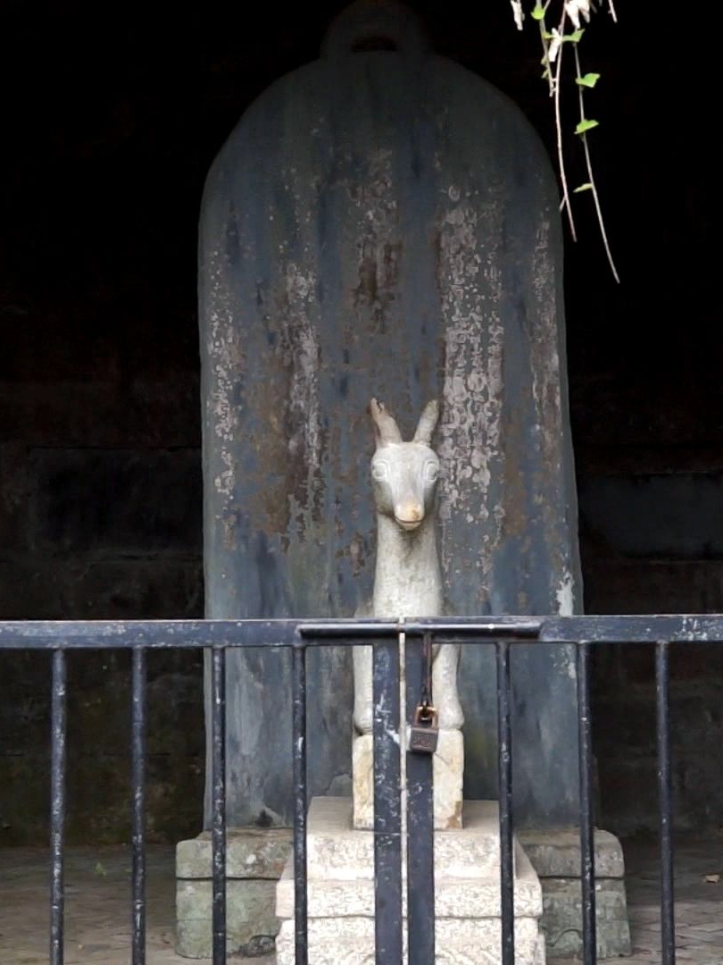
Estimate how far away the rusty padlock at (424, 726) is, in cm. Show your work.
Opposite edges: (425, 704), (423, 754)
Physical span: about 8.8 cm
Apparent span = sqrt((425 - 423)^2 + (754 - 704)^2) = 50 px
Focal length: about 1460 px
Depth = focal length * physical span / apparent span = 1460 * 8.8 / 50 = 257.0 cm
